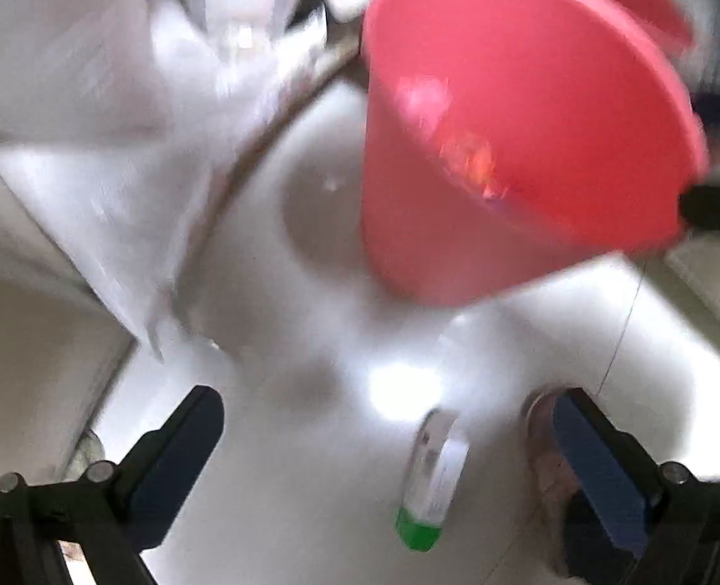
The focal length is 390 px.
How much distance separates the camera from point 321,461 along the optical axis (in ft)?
0.818

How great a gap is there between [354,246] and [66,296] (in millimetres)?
213

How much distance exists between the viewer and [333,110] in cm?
30.3

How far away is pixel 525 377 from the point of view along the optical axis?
276 mm

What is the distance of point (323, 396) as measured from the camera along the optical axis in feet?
0.848

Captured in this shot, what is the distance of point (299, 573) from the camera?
22.9 cm

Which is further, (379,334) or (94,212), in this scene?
(379,334)

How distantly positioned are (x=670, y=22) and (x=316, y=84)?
306 millimetres

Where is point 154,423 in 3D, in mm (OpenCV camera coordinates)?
(-147, 94, 238)

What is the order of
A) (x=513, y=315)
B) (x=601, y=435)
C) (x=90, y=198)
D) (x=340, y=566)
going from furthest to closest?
(x=513, y=315), (x=340, y=566), (x=90, y=198), (x=601, y=435)

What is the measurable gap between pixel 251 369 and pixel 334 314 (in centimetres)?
6.9

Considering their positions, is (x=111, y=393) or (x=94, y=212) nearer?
(x=94, y=212)

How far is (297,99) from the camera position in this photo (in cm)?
29.4

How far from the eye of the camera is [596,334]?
0.946 feet

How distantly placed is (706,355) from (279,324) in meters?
0.443

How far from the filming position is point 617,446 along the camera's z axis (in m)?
0.070

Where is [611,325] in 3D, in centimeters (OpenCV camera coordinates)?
(22.2, 3.2, 29.2)

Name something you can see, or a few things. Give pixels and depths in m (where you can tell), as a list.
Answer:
- green cap (419, 530)
- white tiled floor (316, 547): 0.235 m
